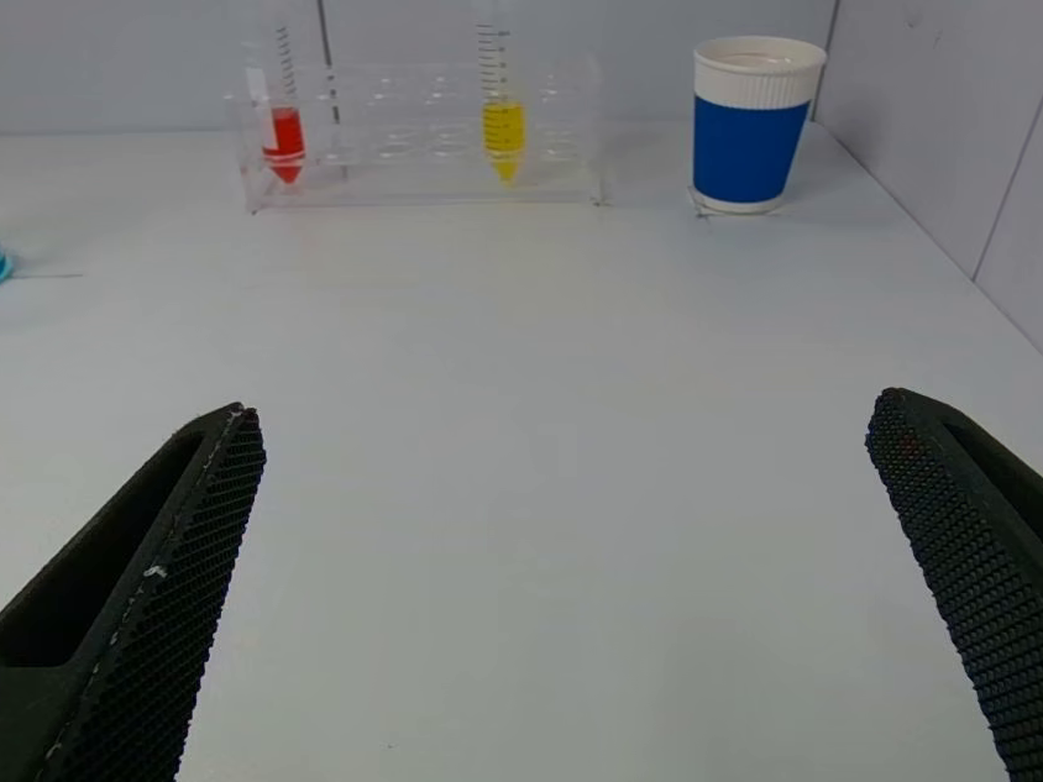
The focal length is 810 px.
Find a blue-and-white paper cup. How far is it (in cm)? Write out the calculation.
Pixel: (759, 72)
Edge pixels: (694, 123), (803, 127)
Span in pixels = sqrt((803 - 694)**2 + (127 - 123)**2) = 109 px
True span ~ 6.4 cm
Depth = focal length * true span / span in pixels = 810 * 6.4 / 109 = 47.6 cm
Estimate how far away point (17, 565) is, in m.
0.292
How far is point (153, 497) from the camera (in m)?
0.101
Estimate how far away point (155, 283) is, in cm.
46.1
